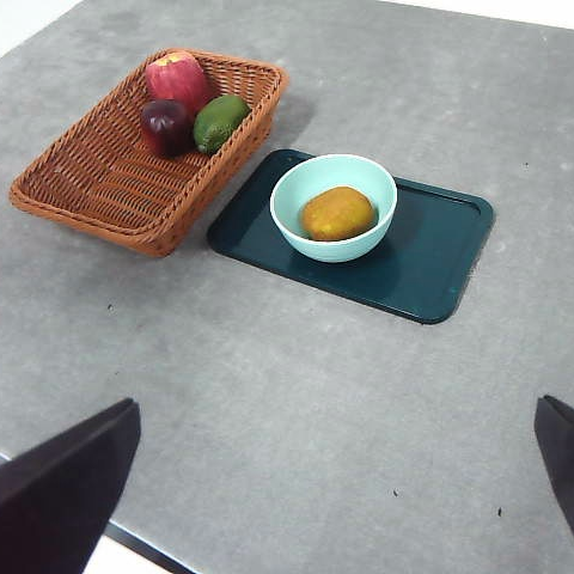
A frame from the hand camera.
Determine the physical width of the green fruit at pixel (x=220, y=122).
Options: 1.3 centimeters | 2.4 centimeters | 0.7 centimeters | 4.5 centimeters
4.5 centimeters
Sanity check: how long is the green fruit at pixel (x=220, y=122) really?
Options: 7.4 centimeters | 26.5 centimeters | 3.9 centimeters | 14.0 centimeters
7.4 centimeters
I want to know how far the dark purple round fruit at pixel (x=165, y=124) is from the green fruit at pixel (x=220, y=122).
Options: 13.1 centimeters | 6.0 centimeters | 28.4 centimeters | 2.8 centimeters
6.0 centimeters
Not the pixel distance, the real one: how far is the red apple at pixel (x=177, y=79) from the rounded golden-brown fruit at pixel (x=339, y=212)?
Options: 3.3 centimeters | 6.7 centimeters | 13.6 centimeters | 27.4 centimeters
27.4 centimeters
